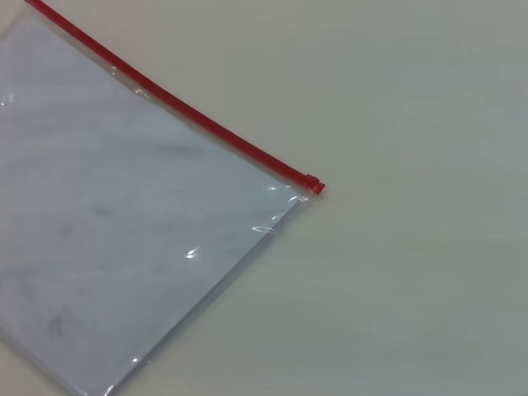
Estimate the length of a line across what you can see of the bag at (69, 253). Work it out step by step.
Physical size ≈ 24.0 cm
Edge pixels: (12, 343), (172, 95)
Size in pixels = sqrt((172 - 12)^2 + (343 - 95)^2) = 295 px
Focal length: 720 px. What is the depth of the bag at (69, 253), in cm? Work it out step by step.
Distance from the camera = focal length * physical size / size in pixels = 720 * 24.0 / 295 = 58.6 cm
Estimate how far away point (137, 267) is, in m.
0.536
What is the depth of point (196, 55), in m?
0.650
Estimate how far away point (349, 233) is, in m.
0.554
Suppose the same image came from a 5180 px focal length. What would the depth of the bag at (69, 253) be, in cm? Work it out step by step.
Distance from the camera = focal length * physical size / size in pixels = 5180 * 24.0 / 295 = 421.4 cm
